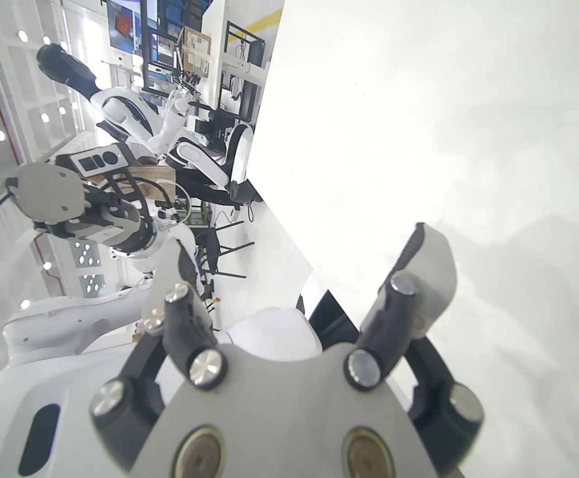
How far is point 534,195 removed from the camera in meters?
0.155

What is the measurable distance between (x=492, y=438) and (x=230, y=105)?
3269 millimetres

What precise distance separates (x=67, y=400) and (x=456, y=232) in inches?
21.24

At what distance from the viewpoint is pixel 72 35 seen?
3707 mm

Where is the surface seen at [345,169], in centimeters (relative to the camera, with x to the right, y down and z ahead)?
(8.1, -9.1, 31.1)

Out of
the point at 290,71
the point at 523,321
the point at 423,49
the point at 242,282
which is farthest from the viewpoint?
the point at 242,282

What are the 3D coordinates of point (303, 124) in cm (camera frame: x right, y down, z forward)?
(2.1, -20.6, 40.4)

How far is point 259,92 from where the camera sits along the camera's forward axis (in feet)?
6.173

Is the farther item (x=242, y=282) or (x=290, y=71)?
(x=242, y=282)

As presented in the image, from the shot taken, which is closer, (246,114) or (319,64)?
(319,64)

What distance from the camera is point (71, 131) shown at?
4.250 metres

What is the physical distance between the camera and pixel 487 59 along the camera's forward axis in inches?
6.96

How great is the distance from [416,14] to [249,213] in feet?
7.315

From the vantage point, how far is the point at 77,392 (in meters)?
0.291

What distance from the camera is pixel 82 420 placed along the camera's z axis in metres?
0.270

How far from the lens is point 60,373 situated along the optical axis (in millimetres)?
301

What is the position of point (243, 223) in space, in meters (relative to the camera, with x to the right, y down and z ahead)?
(-0.610, -0.065, 2.525)

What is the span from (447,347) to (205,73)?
1.845 m

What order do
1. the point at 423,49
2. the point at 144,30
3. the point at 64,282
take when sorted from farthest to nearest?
the point at 64,282 → the point at 144,30 → the point at 423,49

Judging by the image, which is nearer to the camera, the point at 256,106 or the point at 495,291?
the point at 495,291

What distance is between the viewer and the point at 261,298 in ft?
7.220

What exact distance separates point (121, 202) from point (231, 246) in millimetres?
2786

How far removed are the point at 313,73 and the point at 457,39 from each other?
0.795 feet
